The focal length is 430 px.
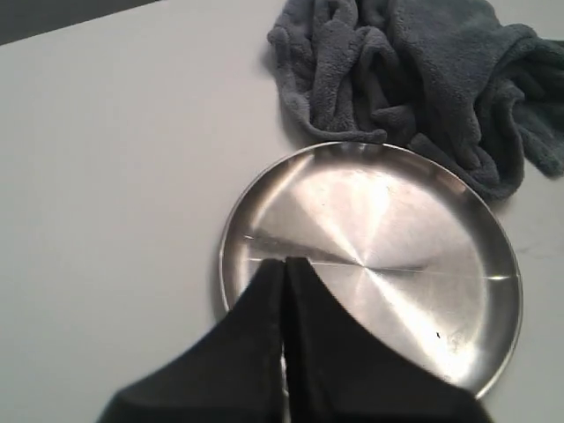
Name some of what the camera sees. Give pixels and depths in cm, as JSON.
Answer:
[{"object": "plate", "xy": [441, 265], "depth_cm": 39.1}]

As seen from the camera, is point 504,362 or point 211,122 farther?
point 211,122

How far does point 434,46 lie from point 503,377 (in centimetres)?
30.7

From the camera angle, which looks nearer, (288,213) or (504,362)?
(504,362)

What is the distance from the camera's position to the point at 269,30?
559 mm

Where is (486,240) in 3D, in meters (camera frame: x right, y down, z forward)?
(0.188, 0.044, 0.399)

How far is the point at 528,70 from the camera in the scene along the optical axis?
48.8 cm

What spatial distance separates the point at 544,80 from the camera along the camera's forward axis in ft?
1.594

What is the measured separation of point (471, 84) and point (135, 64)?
368 millimetres

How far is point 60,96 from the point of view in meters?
0.482

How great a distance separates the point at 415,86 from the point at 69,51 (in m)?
0.400

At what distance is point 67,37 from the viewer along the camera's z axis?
53.2 centimetres

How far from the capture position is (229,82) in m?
0.507

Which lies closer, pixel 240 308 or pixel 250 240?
pixel 240 308

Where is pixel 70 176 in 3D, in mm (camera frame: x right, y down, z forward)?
(-205, -15, 428)

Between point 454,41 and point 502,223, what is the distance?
18.7 centimetres

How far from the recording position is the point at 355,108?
0.469 meters

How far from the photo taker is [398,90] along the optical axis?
457 mm
